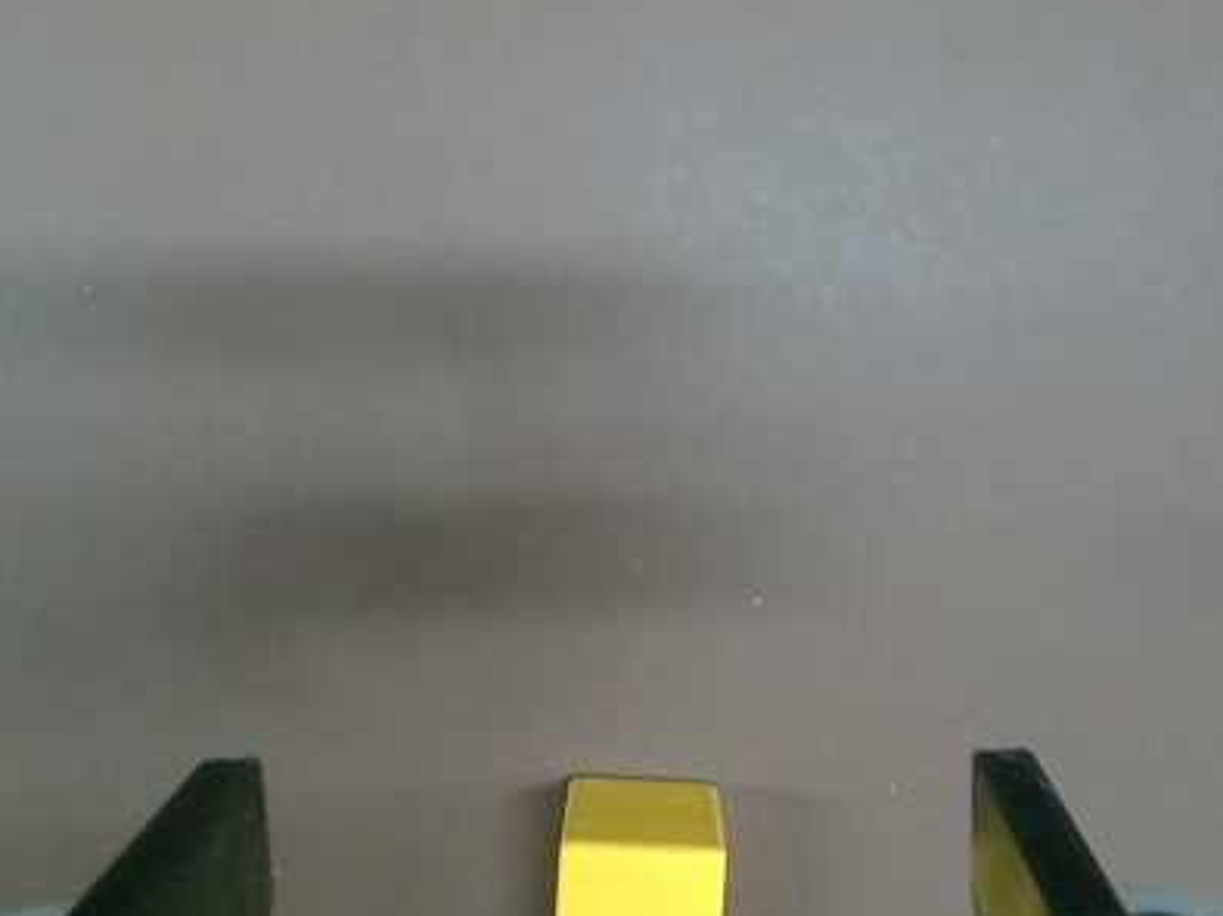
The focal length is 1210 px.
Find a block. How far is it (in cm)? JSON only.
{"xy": [640, 902], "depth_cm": 36.2}
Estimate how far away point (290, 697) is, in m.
0.398
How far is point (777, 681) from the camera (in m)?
0.405
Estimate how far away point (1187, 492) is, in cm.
40.5
